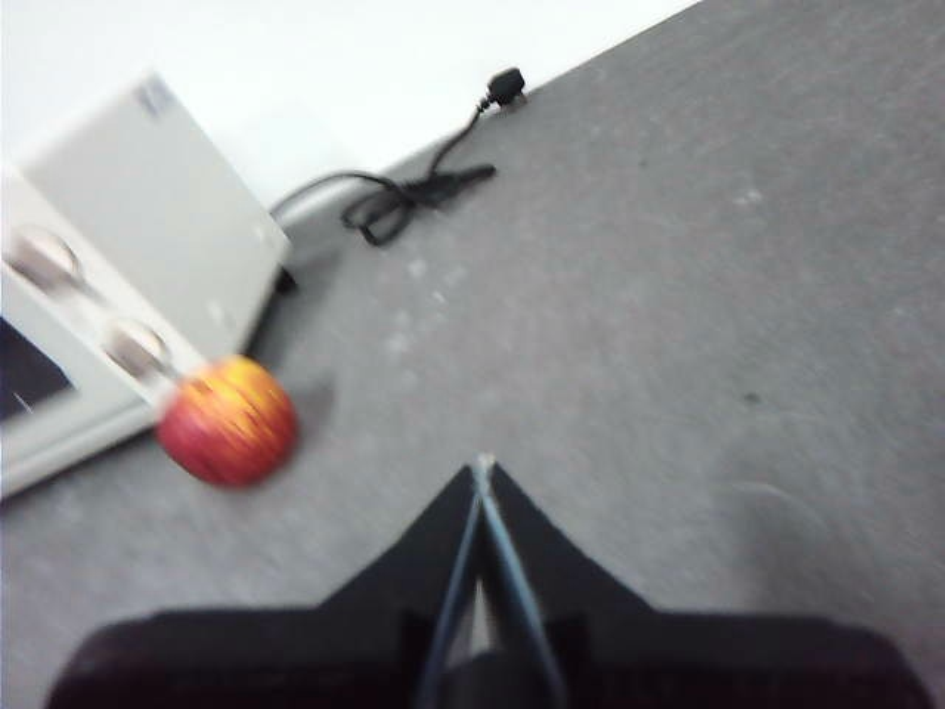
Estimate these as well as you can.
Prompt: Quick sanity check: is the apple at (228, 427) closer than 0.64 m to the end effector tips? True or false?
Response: True.

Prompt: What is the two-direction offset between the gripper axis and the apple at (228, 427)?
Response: Left: 0.144 m, then down: 0.104 m.

